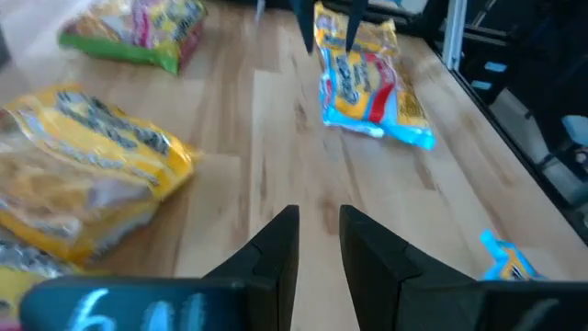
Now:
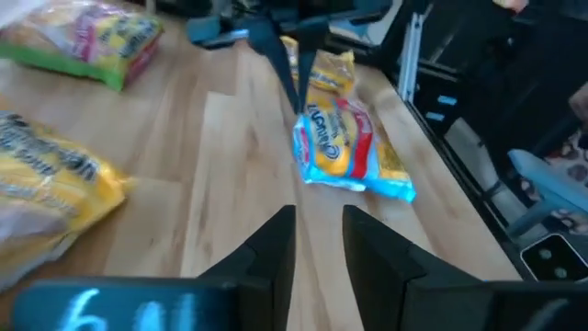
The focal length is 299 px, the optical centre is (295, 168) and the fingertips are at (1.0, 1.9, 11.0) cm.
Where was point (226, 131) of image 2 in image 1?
[275, 106]
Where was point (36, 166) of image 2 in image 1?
[119, 142]
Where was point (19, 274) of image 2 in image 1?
[118, 234]
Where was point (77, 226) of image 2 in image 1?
[159, 194]
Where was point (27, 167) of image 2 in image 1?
[112, 142]
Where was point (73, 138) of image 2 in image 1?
[143, 117]
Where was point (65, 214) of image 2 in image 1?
[149, 183]
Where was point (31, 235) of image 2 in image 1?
[125, 201]
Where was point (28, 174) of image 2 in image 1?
[115, 148]
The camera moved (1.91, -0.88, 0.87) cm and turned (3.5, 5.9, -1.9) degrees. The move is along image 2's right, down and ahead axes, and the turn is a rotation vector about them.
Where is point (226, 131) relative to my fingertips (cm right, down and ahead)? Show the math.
Same point in image 1: (275, 106)
Lens distortion: small
With the camera's turn undone = (275, 106) rotated by (-3.5, -5.9, 1.9) degrees = (246, 123)
Parallax in x = 246 - 226 = 20 px
Pixels from centre = 246 - 295 = -49 px
Depth = (focal length * move right - pixels from centre * move ahead) / parallax = (299 * 1.91 - (-49) * 0.87) / 20 = (571.09 - (-42.63)) / 20 = 613.72 / 20 = 30.7 cm
Right of the camera = (x - centre x) * depth / focal length = (226 - 295) * 30.7 / 299 = -7.1 cm
Down from the camera = (y - centre y) * depth / focal length = (131 - 168) * 30.7 / 299 = -3.8 cm
Offset = (right, down, depth) - fingertips = (-7.1, -3.8, 30.7) - (1.0, 1.9, 11.0) = (-8.1, -5.7, 19.7) cm
Between the fingers? no
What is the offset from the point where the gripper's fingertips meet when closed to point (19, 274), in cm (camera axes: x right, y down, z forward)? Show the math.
Same point in image 1: (118, 234)
Lens distortion: small
With the camera's turn undone = (118, 234) rotated by (-3.5, -5.9, 1.9) degrees = (68, 252)
Parallax in x = 68 - 19 = 49 px
Pixels from centre = 68 - 295 = -227 px
Depth = (focal length * move right - pixels from centre * move ahead) / parallax = (299 * 1.91 - (-227) * 0.87) / 49 = (571.09 - (-197.49)) / 49 = 768.58 / 49 = 15.7 cm
Right of the camera ≈ -14.7 cm
Down from the camera ≈ 5.7 cm
Offset = (right, down, depth) - fingertips = (-14.7, 5.7, 15.7) - (1.0, 1.9, 11.0) = (-15.7, 3.8, 4.7) cm
Between the fingers? no
